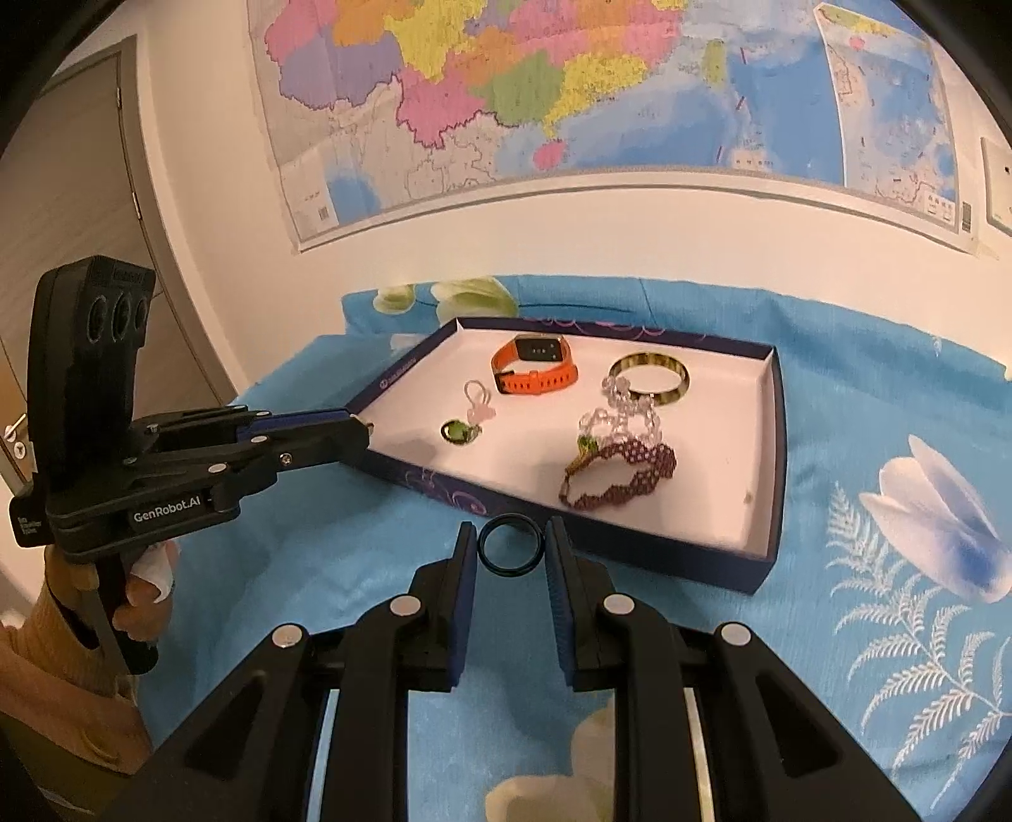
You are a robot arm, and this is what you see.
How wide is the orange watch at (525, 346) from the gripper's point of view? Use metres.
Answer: approximately 0.066 metres
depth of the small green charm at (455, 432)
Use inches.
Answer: approximately 10.5 inches
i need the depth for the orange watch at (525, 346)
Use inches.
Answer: approximately 12.8 inches
